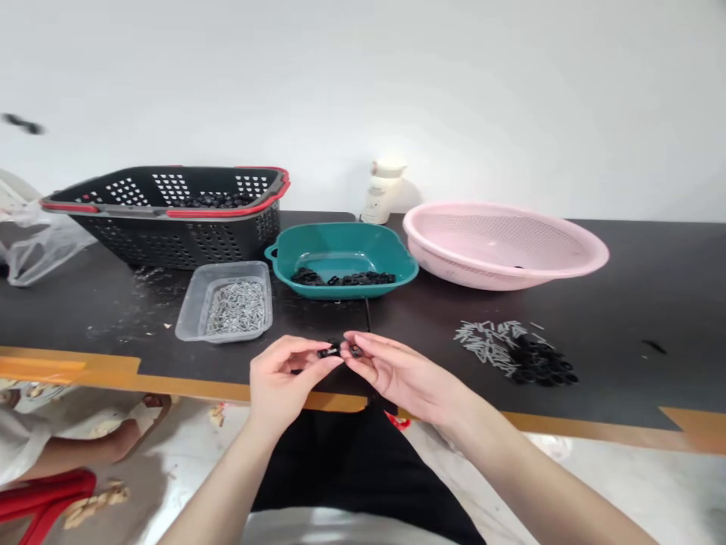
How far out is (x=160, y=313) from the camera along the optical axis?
1.042ft

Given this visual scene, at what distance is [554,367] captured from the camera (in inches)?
14.38

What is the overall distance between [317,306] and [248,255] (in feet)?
0.532

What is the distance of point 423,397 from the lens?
24.4 centimetres

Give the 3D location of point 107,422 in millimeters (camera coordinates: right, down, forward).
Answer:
(-892, 711, 664)

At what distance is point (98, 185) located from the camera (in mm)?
333

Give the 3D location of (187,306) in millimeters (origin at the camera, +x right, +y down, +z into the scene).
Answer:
(-234, 61, 279)

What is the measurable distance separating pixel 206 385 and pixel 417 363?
243 millimetres

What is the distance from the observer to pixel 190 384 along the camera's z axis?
0.811 ft

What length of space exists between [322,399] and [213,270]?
11.39 inches

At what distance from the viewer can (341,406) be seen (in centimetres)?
27.3

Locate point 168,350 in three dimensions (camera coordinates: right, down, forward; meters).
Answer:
(-0.265, 0.143, 0.280)

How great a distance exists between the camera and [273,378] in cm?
21.2

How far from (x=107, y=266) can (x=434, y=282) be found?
643 millimetres

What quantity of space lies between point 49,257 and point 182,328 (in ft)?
1.305

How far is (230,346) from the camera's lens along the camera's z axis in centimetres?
31.0

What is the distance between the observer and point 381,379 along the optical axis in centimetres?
26.7

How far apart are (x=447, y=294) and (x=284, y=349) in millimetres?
374
